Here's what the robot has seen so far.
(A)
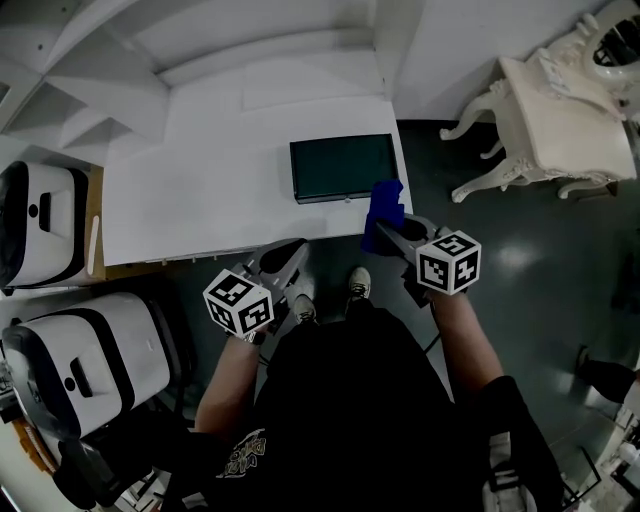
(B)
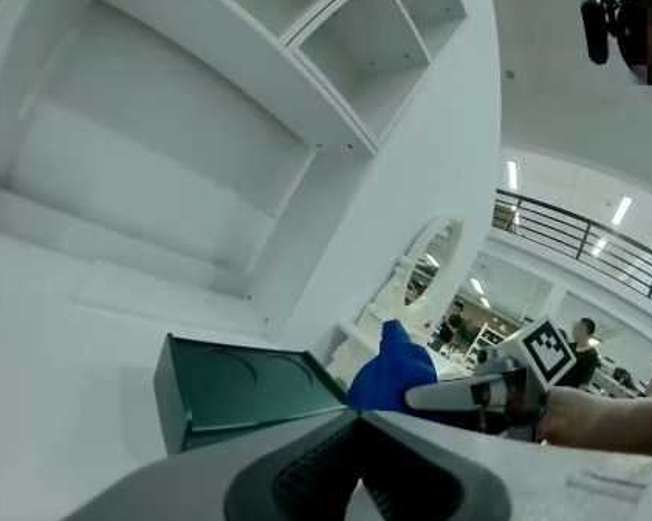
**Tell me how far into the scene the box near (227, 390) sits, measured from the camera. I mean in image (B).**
That's 24cm.

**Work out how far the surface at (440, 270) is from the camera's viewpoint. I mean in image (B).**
The camera is 148cm from the surface at (440, 270).

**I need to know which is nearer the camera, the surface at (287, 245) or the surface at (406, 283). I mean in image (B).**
It looks like the surface at (287, 245) is nearer.

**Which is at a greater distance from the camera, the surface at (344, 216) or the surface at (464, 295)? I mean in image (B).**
That's the surface at (464, 295).

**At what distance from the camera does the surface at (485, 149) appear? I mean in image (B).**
Roughly 133cm from the viewpoint.

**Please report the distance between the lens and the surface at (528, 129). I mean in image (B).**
It's 318cm away.

